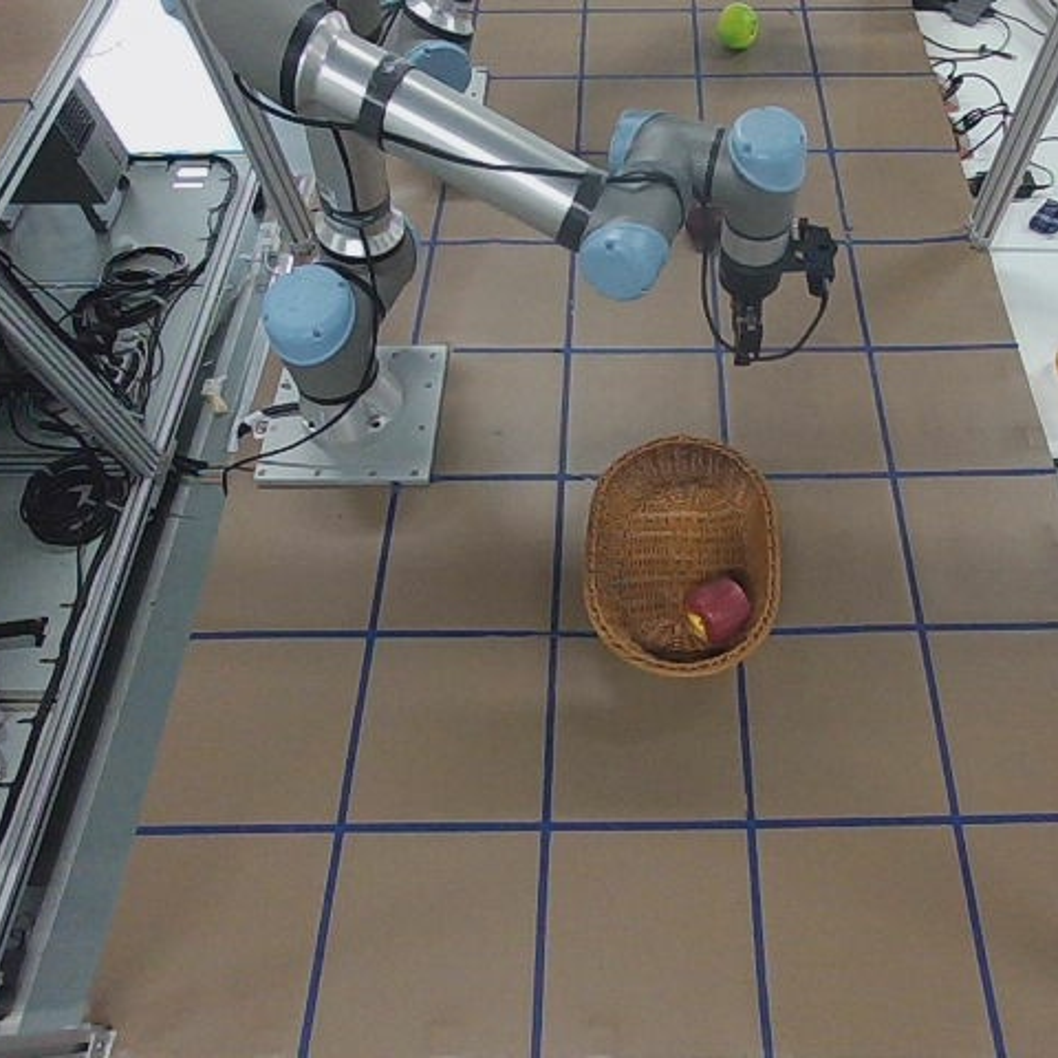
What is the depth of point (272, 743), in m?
0.995
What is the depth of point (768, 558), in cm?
104.1
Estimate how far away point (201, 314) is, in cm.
224.8
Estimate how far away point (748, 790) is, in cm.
96.6
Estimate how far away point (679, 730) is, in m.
1.001
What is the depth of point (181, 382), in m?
2.116
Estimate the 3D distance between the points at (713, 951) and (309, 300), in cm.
91.2
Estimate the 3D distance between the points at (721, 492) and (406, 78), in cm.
64.7
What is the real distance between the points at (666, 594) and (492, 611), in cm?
23.4
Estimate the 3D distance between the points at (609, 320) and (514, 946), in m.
0.915
